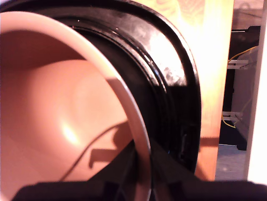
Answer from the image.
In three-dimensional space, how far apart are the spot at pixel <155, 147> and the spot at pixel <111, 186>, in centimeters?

5.0

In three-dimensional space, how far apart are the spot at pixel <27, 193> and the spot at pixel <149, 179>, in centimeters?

7.0

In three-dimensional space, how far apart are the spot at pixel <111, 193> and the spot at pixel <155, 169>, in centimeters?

3.9

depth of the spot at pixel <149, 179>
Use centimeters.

11.1

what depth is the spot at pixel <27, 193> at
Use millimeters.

56

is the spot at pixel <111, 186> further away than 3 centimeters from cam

Yes

